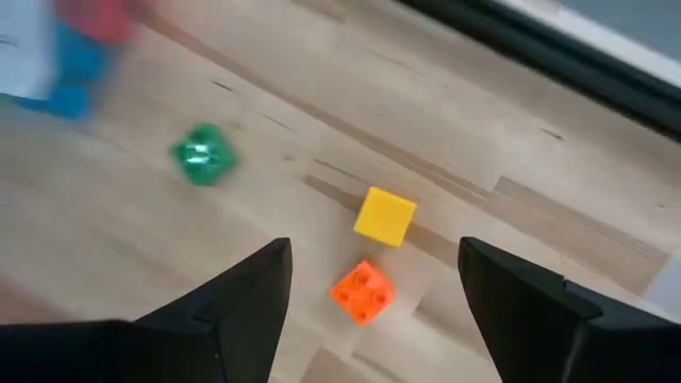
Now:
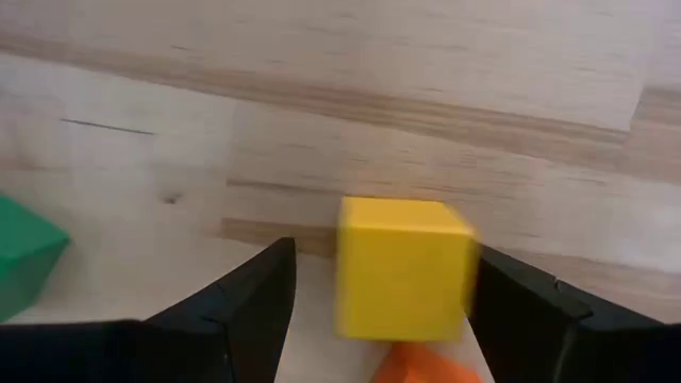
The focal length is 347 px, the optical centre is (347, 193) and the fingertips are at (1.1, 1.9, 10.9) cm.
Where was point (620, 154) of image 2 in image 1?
[486, 203]
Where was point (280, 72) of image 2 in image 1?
[352, 122]
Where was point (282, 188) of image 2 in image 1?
[337, 170]
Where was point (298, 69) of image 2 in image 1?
[360, 123]
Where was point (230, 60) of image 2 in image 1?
[333, 110]
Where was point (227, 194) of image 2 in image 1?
[312, 164]
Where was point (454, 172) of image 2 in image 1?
[414, 188]
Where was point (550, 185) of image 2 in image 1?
[452, 206]
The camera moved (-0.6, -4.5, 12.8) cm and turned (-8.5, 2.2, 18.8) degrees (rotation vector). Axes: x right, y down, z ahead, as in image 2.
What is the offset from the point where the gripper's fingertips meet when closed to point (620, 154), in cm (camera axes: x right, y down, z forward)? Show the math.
Same point in image 1: (486, 203)
Lens distortion: small
Without the rotation = (486, 203) rotated by (8.5, -2.2, -18.8) degrees = (461, 109)
Parallax in x = 461 − 620 = -159 px
Pixels from centre = 461 − 347 = 114 px
Depth = (focal length × move right − pixels from centre × move ahead) ÷ parallax = (347 × (-0.6) − 114 × 12.8) ÷ (-159) = (-208.2 − 1459.2) ÷ (-159) = -1667.4 ÷ (-159) = 10.5 cm
Right of the camera = (x − centre x) × depth ÷ focal length = (620 − 347) × 10.5 ÷ 347 = 8.3 cm
Down from the camera = (y − centre y) × depth ÷ focal length = (154 − 193) × 10.5 ÷ 347 = -1.2 cm
From the fingertips = (right, down, depth) − fingertips = (8.3, -1.2, 10.5) − (1.1, 1.9, 10.9) = (7.2, -3.1, -0.4) cm
Between the fingers? no
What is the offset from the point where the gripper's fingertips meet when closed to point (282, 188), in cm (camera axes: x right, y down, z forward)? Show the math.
Same point in image 1: (337, 170)
Lens distortion: small
Without the rotation = (337, 170) rotated by (8.5, -2.2, -18.8) degrees = (308, 125)
Parallax in y = 125 − 188 = -63 px
Pixels from centre = 125 − 193 = -68 px
Depth = (focal length × move down − pixels from centre × move ahead) ÷ parallax = (347 × (-4.5) − (-68) × 12.8) ÷ (-63) = (-1561.5 − (-870.4)) ÷ (-63) = -691.1 ÷ (-63) = 11.0 cm
Right of the camera = (x − centre x) × depth ÷ focal length = (282 − 347) × 11.0 ÷ 347 = -2.1 cm
Down from the camera = (y − centre y) × depth ÷ focal length = (188 − 193) × 11.0 ÷ 347 = -0.2 cm
From the fingertips = (right, down, depth) − fingertips = (-2.1, -0.2, 11.0) − (1.1, 1.9, 10.9) = (-3.2, -2.1, 0.1) cm
Between the fingers? no
